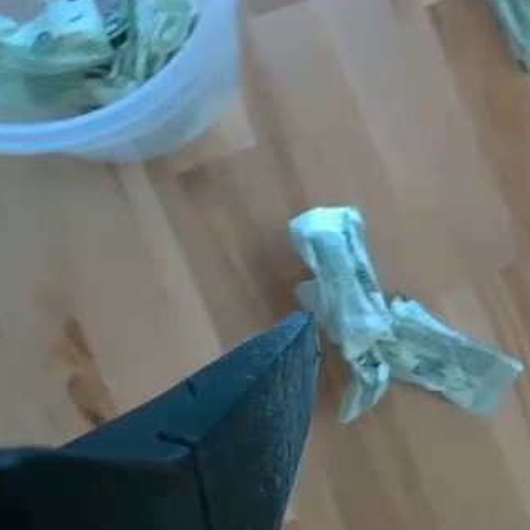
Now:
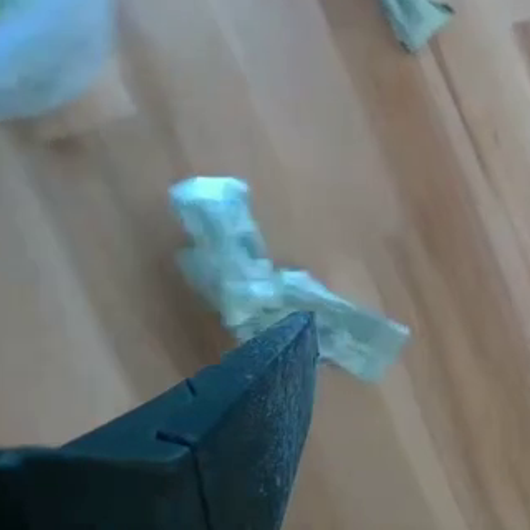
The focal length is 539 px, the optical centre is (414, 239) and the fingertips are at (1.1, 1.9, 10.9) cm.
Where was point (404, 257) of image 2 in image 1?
[520, 288]
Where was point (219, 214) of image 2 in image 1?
[336, 246]
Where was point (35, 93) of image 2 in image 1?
[170, 131]
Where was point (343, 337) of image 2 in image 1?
[454, 370]
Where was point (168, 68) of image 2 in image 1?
[286, 97]
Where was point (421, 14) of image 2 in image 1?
out of view
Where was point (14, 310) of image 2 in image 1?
[151, 335]
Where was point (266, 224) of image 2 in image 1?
[380, 255]
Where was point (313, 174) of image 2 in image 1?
[427, 202]
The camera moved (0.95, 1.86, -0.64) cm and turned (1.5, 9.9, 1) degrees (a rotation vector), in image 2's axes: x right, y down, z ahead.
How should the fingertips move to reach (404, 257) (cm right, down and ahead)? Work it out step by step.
Same point in image 1: (520, 288)
Lens distortion: small
Without the rotation = (520, 288) rotated by (-1.5, -9.9, -1) degrees = (427, 300)
Shift in y = 300 - 257 = 43 px
Pixels from centre = 300 - 239 = 61 px
Depth = (focal length * move down - pixels from centre * move ahead) / shift = (539 * 1.86 - 61 * (-0.64)) / 43 = (1002.54 - (-39.04)) / 43 = 1041.58 / 43 = 24.2 cm
Right of the camera = (x - centre x) * depth / focal length = (404 - 414) * 24.2 / 539 = -0.4 cm
Down from the camera = (y - centre y) * depth / focal length = (257 - 239) * 24.2 / 539 = 0.8 cm
Offset = (right, down, depth) - fingertips = (-0.4, 0.8, 24.2) - (1.1, 1.9, 10.9) = (-1.5, -1.1, 13.3) cm
Would closing now pinch that exact spot? no
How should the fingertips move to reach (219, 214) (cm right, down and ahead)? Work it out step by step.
Same point in image 1: (336, 246)
Lens distortion: small
Without the rotation = (336, 246) rotated by (-1.5, -9.9, -1) degrees = (238, 263)
Shift in y = 263 - 214 = 49 px
Pixels from centre = 263 - 239 = 24 px
Depth = (focal length * move down - pixels from centre * move ahead) / shift = (539 * 1.86 - 24 * (-0.64)) / 49 = (1002.54 - (-15.36)) / 49 = 1017.9 / 49 = 20.8 cm
Right of the camera = (x - centre x) * depth / focal length = (219 - 414) * 20.8 / 539 = -7.5 cm
Down from the camera = (y - centre y) * depth / focal length = (214 - 239) * 20.8 / 539 = -1.0 cm
Offset = (right, down, depth) - fingertips = (-7.5, -1.0, 20.8) - (1.1, 1.9, 10.9) = (-8.6, -2.9, 9.9) cm
Would closing now pinch that exact spot? no
